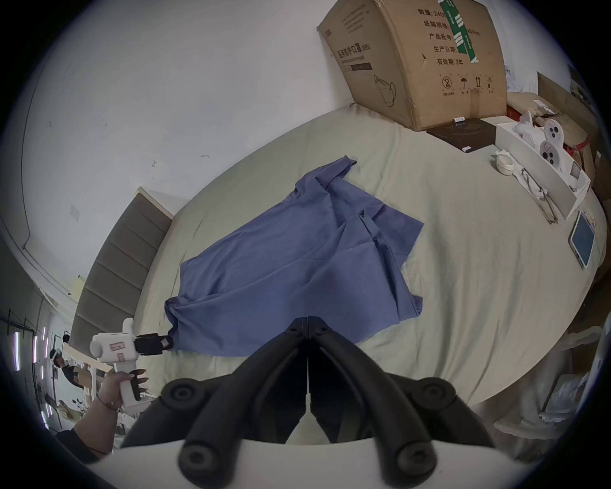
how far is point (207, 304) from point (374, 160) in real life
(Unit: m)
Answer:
~0.532 meters
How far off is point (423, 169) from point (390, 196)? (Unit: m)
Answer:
~0.113 meters
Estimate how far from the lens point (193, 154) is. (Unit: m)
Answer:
~0.900 meters
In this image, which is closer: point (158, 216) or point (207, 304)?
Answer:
Point (207, 304)
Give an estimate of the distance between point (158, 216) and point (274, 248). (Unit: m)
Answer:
~1.241 meters
